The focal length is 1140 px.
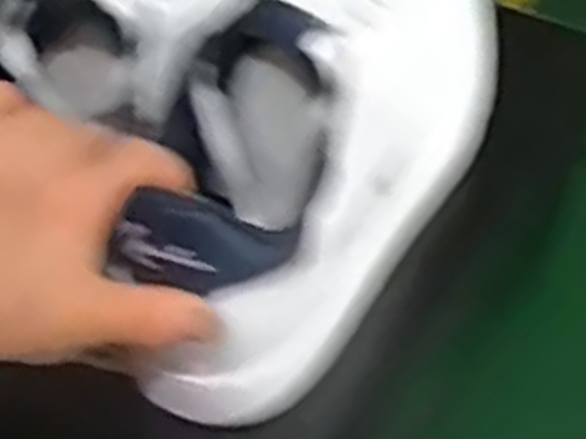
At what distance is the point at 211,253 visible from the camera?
0.42m

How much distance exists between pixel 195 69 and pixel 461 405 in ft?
0.83

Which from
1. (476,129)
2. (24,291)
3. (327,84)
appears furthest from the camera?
(476,129)

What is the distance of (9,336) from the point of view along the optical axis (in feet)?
1.31

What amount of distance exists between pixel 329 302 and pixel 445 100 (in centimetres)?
12.5

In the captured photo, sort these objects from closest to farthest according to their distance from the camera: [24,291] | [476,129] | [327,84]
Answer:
[24,291], [327,84], [476,129]

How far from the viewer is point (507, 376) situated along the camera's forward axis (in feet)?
2.04

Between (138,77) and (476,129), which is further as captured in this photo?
(476,129)

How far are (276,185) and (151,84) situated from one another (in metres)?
0.07

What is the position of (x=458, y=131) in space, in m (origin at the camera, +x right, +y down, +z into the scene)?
(0.079, -0.042, 0.557)

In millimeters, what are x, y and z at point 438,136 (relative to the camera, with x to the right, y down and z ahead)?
(68, -38, 541)

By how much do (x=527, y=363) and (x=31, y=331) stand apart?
0.32 metres

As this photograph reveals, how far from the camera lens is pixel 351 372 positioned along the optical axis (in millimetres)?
608

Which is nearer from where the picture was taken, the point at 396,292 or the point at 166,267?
the point at 166,267

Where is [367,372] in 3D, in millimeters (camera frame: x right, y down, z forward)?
(40, 83, 611)

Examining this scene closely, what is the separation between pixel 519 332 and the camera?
0.63 metres

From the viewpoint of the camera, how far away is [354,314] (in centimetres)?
50.6

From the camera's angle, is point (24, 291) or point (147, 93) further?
point (147, 93)

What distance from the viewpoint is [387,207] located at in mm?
520

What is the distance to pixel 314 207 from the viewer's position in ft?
1.50

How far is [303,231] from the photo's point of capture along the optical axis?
0.45m

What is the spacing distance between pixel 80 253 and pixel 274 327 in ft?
0.33
